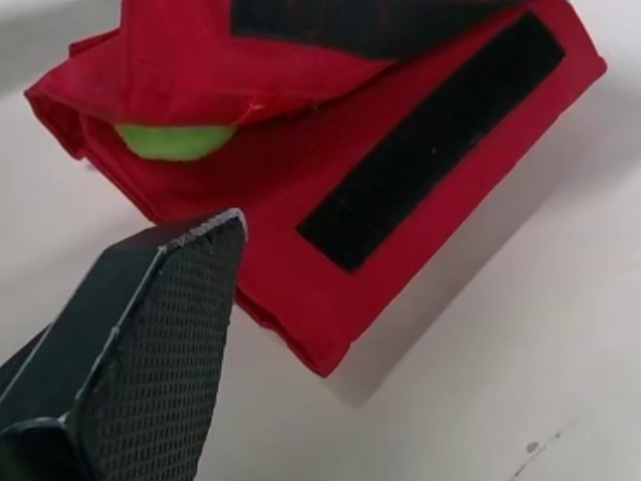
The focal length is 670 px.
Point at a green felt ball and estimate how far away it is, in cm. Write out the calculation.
Position in the image: (193, 143)
Opposite edges: (124, 142), (225, 144)
Apparent size = sqrt((225 - 124)^2 + (144 - 142)^2) = 101 px
Physical size ≈ 3.2 cm
Depth = focal length * physical size / apparent size = 670 * 3.2 / 101 = 21.2 cm
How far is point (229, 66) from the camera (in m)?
0.196
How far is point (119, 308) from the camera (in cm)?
6.8
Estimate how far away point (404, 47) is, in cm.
22.4
